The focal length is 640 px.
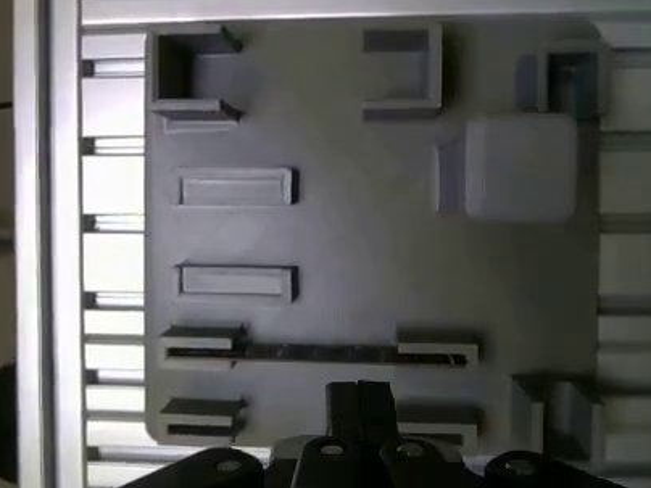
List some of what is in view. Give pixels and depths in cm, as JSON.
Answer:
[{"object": "grey tray", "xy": [337, 235], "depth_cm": 30.7}]

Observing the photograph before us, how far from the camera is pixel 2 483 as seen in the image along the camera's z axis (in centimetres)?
120.0

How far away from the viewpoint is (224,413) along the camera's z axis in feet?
0.978

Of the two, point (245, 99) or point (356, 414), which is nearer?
point (356, 414)

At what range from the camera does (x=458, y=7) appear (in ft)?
0.990

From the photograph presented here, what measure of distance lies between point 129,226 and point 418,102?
15.9 cm

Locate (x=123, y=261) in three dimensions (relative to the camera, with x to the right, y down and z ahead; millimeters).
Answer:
(-103, 9, 322)

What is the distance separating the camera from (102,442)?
0.330 m

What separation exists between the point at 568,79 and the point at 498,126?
0.473 feet

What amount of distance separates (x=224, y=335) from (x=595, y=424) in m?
0.165

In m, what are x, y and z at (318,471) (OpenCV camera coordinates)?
(-0.001, 0.038, 0.109)

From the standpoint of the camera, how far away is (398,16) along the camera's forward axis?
11.96 inches

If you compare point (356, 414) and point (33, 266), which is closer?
point (356, 414)

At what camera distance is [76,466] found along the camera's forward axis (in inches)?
13.03

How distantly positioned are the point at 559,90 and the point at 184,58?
6.91 inches

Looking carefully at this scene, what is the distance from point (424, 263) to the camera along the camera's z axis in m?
0.306

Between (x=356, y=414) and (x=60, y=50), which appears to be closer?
(x=356, y=414)

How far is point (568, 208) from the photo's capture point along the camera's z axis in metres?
0.165
